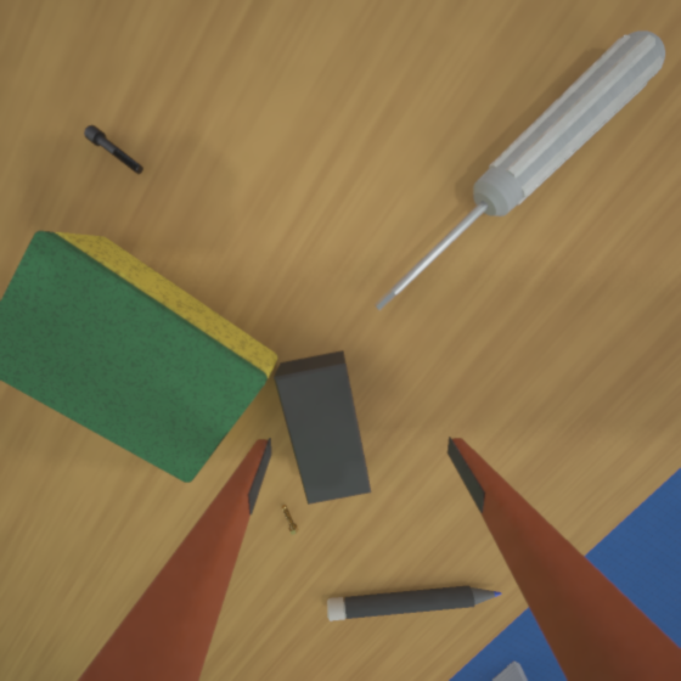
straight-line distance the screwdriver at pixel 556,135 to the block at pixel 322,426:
14.4 centimeters
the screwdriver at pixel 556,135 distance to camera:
11.3 centimeters
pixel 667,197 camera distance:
13.8 centimeters
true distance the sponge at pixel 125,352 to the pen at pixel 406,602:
20.5 centimeters
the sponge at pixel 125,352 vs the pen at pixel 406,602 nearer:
the sponge
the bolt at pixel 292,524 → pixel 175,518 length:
6.5 centimeters
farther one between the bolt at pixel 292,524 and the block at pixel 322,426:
the bolt
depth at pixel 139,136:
12.5 centimeters
